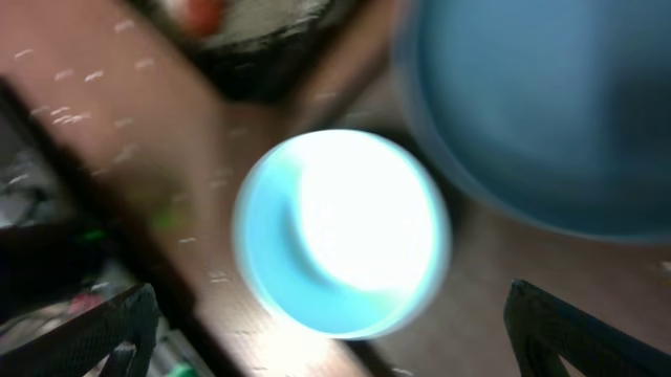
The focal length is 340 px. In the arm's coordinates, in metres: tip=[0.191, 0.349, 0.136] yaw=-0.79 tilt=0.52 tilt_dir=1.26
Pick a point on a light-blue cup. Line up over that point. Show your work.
Light-blue cup: at (343, 239)
Spot straight below the gripper: (387, 244)
Gap right in the picture: about -0.031 m
Gap up in the picture: about 0.003 m
Picture right, in the arm's axes = (cos(yaw), sin(yaw)) = (cos(-0.79), sin(-0.79)) = (0.704, -0.710)
Picture up, in the arm's axes = (-sin(yaw), cos(yaw)) = (0.710, 0.704)
Move = gap right * picture right + gap up * picture up = -0.031 * (0.704, -0.710) + 0.003 * (0.710, 0.704) = (-0.020, 0.024) m
Goal = tip + move = (0.191, 0.349) + (-0.020, 0.024) = (0.171, 0.373) m
Distance to move = sqrt((-0.020)^2 + 0.024^2) = 0.031 m
Already lined up (within 0.02 m)? 0.031 >= 0.02, so no
